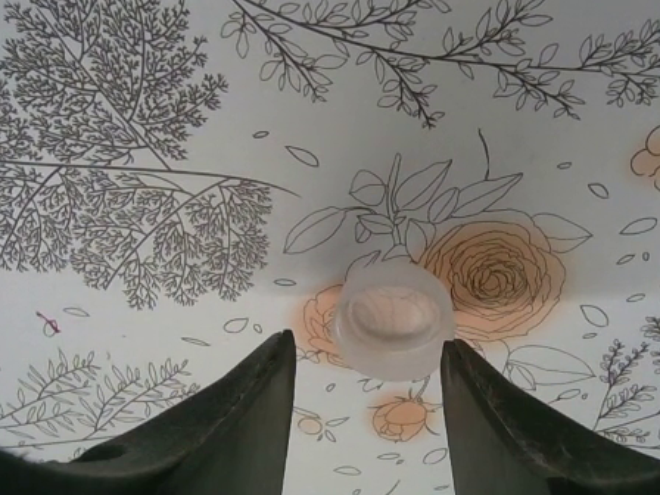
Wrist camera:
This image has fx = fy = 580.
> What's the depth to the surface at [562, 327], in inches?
6.2 inches
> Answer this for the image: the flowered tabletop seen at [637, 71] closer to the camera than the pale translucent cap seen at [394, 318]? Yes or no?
Yes
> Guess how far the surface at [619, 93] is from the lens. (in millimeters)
126 millimeters
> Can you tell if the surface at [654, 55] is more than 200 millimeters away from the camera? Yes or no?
No
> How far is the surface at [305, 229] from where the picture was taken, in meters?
0.154 meters
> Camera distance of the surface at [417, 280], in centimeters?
15.5 centimeters
